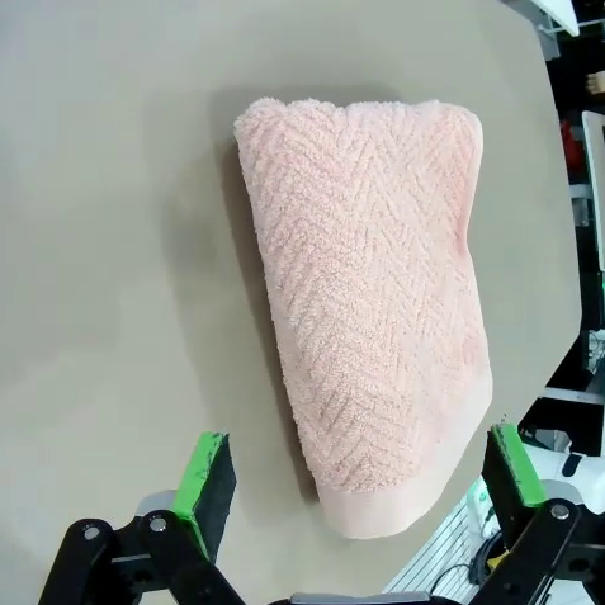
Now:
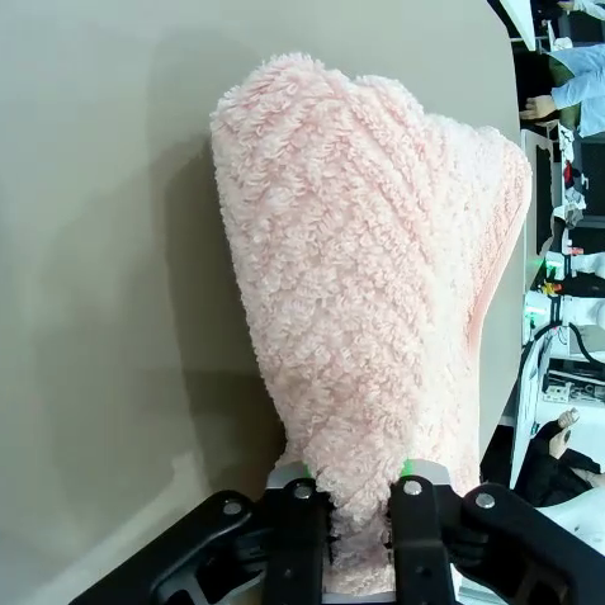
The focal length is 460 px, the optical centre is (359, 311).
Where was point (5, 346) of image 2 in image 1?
[171, 220]
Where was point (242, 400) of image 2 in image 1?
hidden
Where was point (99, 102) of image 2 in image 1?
[210, 113]
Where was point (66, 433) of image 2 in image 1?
[197, 266]
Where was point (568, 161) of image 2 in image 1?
out of view
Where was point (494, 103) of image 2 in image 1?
[515, 87]
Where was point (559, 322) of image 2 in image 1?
out of view
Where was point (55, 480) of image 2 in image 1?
[189, 289]
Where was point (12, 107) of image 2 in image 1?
[170, 116]
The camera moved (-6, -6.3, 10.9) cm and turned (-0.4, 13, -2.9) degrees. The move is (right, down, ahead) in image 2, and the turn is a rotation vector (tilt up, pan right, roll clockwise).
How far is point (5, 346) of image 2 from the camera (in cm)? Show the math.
Same point in image 1: (171, 220)
Lens distortion: too large to triangulate
Depth: about 8.5 cm
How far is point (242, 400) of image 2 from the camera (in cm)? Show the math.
Same point in image 1: hidden, so can't triangulate
Depth: about 16.3 cm
